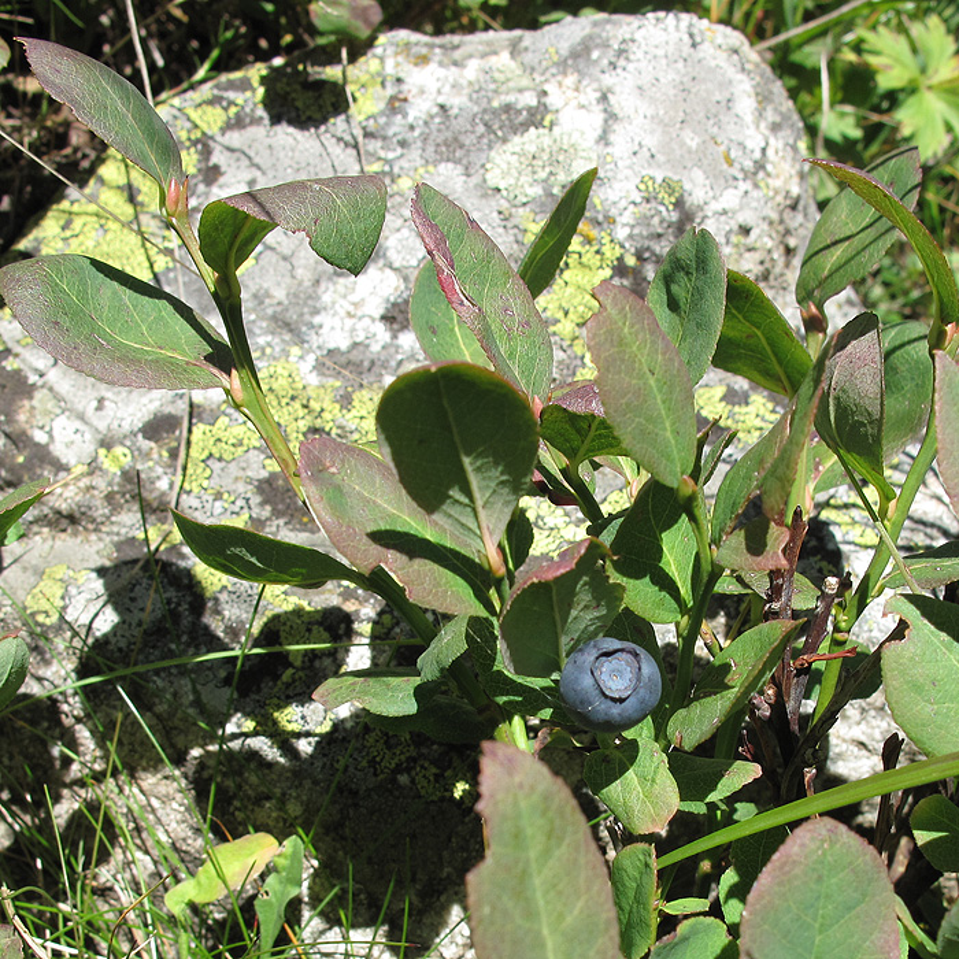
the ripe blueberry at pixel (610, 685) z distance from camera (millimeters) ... 105
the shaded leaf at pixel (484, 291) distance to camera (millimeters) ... 118
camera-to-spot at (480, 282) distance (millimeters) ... 118
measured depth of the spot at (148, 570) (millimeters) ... 164
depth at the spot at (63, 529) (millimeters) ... 170
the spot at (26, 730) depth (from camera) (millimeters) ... 161
